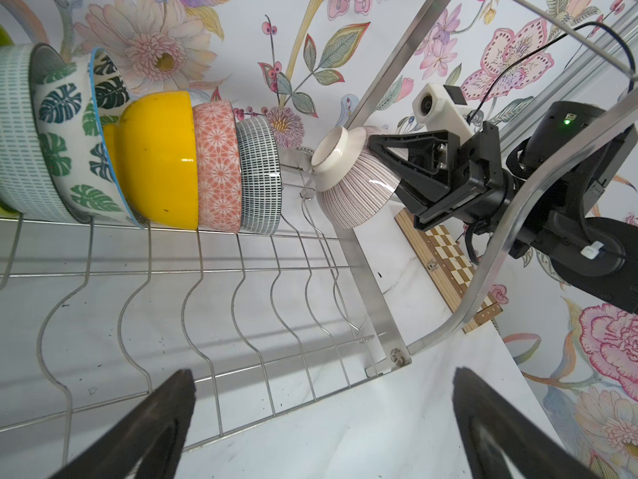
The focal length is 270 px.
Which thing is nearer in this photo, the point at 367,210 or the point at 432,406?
the point at 367,210

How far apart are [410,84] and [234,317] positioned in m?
0.453

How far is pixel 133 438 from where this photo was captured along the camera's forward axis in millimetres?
68

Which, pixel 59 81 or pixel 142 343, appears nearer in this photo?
pixel 59 81

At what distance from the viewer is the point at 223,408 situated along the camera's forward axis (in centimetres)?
22.7

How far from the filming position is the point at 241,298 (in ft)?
0.938

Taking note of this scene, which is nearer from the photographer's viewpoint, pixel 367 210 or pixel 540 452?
pixel 540 452

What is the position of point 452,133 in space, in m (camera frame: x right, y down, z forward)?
(0.128, -0.095, 0.252)

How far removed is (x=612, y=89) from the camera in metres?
0.467

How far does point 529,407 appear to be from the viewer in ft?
1.446

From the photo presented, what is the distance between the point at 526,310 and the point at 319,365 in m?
0.501

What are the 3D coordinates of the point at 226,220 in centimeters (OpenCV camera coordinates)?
(-8.0, -1.5, 23.4)

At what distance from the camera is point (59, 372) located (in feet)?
0.622

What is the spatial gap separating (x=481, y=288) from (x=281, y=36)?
14.65 inches

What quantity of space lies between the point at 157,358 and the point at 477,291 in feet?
0.871

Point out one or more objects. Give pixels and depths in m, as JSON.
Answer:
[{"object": "wooden chessboard", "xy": [448, 266], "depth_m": 0.506}, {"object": "pink lined bowl", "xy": [353, 186], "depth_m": 0.253}]

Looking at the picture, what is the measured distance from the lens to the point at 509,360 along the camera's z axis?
1.603 feet

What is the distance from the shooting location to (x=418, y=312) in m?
0.430
